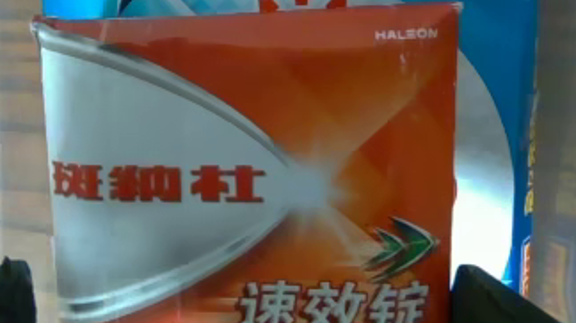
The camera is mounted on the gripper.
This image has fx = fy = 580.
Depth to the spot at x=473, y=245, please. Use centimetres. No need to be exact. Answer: 13
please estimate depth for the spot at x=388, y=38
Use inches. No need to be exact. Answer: 4
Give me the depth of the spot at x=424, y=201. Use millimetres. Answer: 94
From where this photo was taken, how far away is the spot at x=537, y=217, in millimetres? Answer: 158
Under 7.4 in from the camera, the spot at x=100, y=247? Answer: yes
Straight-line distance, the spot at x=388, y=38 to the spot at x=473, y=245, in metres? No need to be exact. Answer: 0.06
